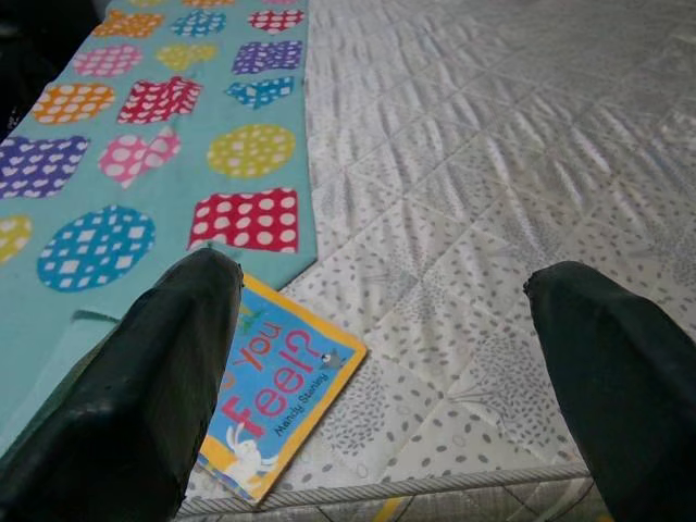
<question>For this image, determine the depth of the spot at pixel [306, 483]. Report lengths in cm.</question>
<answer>34.5 cm</answer>
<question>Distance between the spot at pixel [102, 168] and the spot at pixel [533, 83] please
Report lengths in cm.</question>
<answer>69.3 cm</answer>
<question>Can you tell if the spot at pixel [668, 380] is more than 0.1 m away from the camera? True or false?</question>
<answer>False</answer>
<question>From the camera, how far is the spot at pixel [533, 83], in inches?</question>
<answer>29.5 in</answer>
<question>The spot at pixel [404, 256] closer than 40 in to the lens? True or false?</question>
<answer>True</answer>
